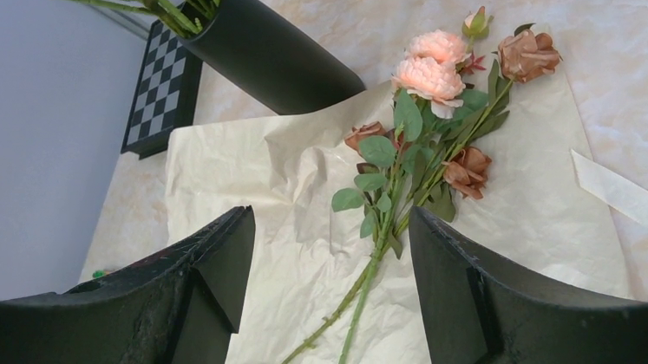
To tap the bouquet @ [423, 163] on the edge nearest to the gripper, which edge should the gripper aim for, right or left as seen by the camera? Left
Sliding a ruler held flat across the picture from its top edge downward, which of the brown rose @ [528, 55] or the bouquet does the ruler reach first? The brown rose
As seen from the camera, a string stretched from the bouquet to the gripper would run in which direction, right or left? Left
